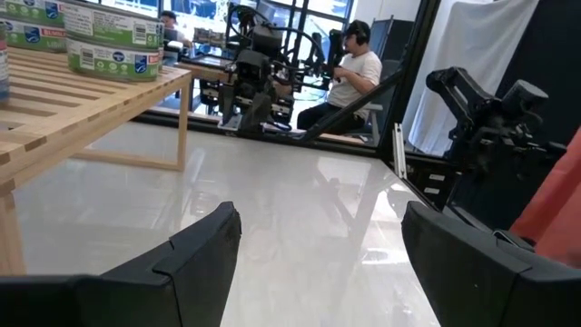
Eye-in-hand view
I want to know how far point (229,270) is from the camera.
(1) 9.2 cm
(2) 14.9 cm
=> (1)
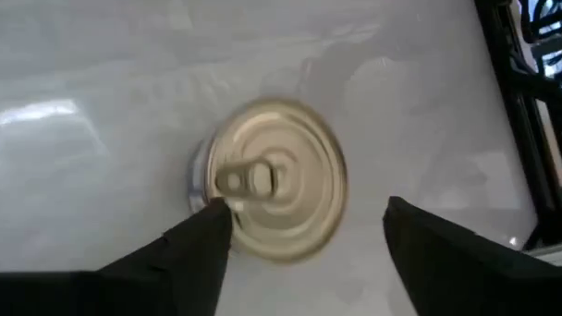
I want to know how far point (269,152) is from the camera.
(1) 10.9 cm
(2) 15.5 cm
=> (2)
